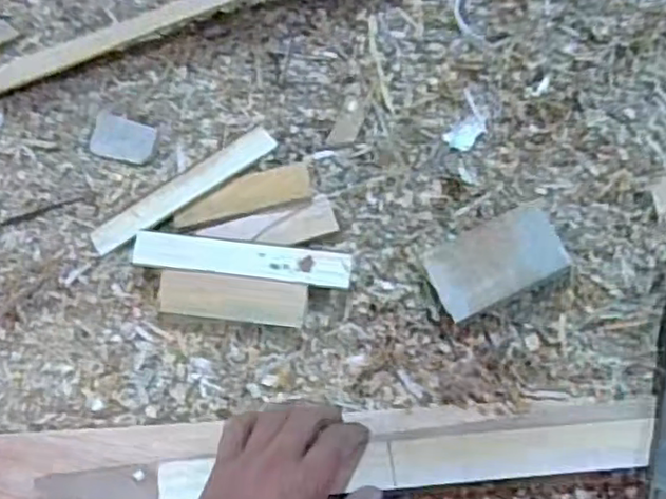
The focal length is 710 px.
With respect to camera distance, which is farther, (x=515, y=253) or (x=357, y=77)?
(x=357, y=77)

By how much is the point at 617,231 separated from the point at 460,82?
158 mm

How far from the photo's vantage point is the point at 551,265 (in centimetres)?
50.6

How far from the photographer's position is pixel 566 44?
22.89 inches

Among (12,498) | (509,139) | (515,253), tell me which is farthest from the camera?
(509,139)

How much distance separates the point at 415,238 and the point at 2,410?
0.320m

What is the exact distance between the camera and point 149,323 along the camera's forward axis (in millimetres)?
496

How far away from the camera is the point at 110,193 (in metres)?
0.533

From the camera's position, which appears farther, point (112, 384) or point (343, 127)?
point (343, 127)

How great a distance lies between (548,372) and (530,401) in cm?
2.4

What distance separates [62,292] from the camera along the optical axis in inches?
19.46

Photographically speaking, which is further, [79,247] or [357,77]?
[357,77]

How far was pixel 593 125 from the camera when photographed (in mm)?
566

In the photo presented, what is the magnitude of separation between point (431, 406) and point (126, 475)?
0.211 metres

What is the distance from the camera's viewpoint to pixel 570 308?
1.696 ft

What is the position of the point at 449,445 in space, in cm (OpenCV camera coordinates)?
(7.5, 13.1, 46.7)

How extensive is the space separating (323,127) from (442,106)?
3.56 inches

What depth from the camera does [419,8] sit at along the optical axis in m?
0.599

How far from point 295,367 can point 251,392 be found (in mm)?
36

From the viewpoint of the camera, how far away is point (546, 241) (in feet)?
1.674

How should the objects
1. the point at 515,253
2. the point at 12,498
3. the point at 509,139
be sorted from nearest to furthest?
the point at 12,498, the point at 515,253, the point at 509,139

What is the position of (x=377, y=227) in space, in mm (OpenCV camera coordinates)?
(29, -13, 532)

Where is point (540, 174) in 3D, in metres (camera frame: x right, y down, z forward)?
(0.147, -0.050, 0.555)
